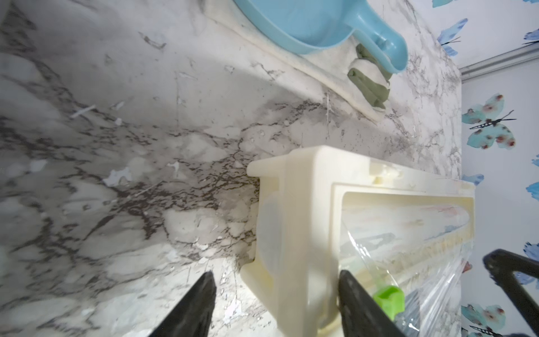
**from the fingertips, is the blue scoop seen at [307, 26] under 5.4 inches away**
no

